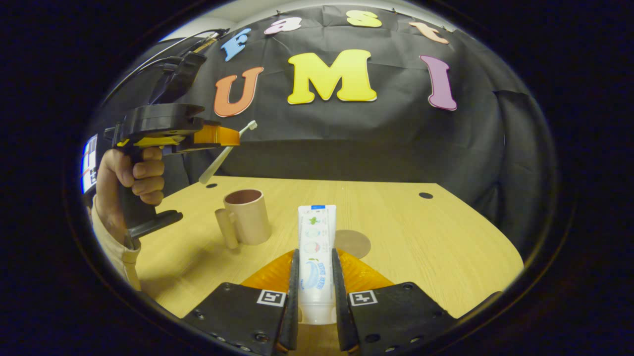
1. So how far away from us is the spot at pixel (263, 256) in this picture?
Roughly 9.4 in.
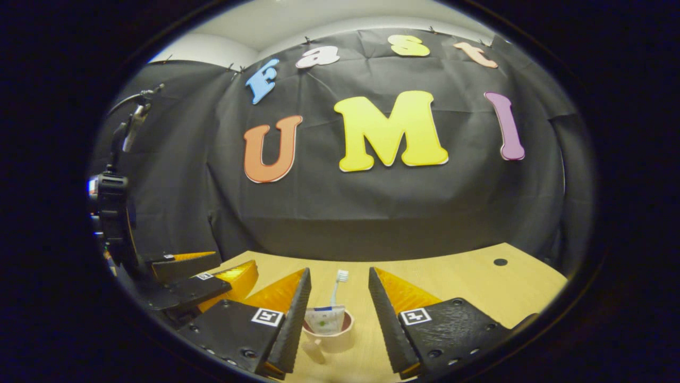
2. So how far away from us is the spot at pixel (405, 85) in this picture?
Roughly 19.3 in.
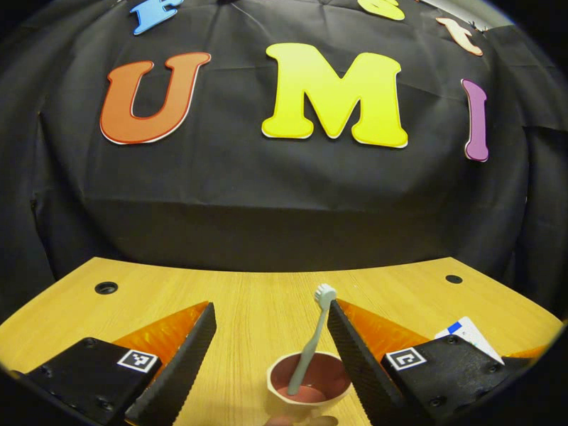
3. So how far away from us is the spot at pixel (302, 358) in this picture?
Roughly 6.2 in.
